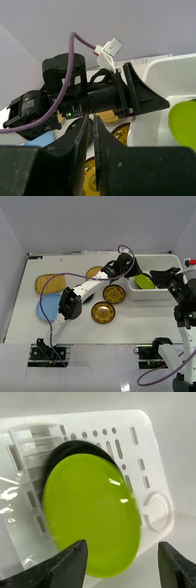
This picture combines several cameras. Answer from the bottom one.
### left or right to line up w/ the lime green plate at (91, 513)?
left

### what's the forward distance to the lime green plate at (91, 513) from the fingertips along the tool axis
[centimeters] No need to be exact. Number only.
10

